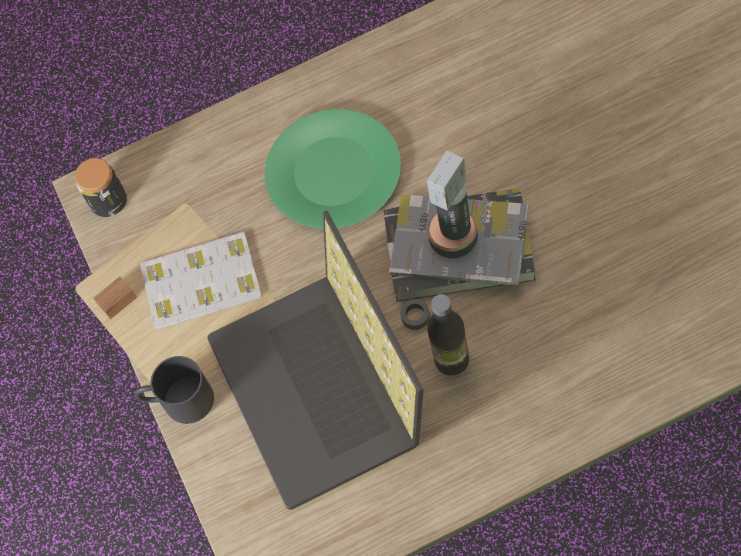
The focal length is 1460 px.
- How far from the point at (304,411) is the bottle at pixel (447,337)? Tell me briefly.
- It comes to 0.30 metres.
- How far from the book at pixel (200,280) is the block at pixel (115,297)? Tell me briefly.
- It comes to 0.15 metres.
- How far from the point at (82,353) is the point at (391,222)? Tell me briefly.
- It comes to 1.29 metres.
